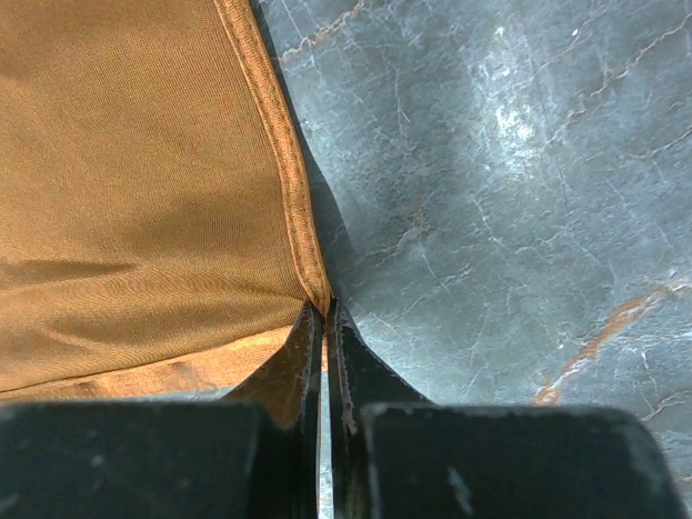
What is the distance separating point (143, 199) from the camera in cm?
14.5

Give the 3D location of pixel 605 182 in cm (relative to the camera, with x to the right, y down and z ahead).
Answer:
(6.7, -2.0, 12.5)

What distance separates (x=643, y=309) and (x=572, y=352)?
24 mm

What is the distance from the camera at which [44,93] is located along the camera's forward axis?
135 mm

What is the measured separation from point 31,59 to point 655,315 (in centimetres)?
19.2

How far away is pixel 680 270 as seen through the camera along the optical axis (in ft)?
0.438

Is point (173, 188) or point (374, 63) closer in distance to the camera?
point (374, 63)

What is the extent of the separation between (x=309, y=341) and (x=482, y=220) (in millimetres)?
60

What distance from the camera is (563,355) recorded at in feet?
0.497

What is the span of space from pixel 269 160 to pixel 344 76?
1.21 inches

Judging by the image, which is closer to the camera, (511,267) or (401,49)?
(401,49)

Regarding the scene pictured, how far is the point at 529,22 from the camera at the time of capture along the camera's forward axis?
11.1cm

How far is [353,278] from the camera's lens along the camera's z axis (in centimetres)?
14.9

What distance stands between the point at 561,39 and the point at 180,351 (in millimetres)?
151

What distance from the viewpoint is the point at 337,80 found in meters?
0.123

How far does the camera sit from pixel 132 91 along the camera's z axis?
0.130 meters

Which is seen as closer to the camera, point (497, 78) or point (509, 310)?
point (497, 78)

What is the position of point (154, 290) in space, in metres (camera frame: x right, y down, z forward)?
(-0.065, 0.011, 0.160)

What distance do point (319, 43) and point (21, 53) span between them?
0.085 metres

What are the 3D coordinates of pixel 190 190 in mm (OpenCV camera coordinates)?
(-46, -20, 141)

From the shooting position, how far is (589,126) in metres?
0.119
